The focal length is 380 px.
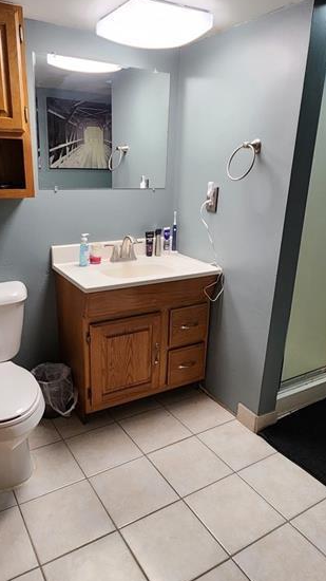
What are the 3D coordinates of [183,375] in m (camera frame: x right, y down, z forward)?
(0.12, 0.52, 2.34)

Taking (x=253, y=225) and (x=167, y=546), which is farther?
(x=253, y=225)

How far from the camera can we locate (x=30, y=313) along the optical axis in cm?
220

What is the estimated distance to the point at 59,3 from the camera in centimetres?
164

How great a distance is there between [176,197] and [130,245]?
49cm

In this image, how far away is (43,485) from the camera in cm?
170

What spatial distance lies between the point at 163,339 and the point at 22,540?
3.73 ft

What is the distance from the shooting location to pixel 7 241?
202 cm

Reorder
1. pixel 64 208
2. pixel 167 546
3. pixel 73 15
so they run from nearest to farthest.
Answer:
pixel 167 546 → pixel 73 15 → pixel 64 208

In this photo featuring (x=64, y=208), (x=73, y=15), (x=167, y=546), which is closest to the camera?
(x=167, y=546)

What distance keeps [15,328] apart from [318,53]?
1849mm

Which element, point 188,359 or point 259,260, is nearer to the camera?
point 259,260

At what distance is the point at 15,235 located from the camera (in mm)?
2039

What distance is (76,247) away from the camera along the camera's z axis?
7.28 ft

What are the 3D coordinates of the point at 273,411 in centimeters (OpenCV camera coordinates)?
(62, 68, 221)

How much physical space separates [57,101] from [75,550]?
2.08 m

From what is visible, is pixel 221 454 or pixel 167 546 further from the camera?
pixel 221 454

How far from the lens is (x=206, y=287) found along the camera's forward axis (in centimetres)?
222

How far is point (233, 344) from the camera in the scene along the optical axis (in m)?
2.21

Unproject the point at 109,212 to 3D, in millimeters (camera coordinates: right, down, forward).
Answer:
(-330, -472, 2320)

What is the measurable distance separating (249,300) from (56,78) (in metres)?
1.54

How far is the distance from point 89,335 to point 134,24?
1.44 metres

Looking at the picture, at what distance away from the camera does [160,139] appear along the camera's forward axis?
242 centimetres
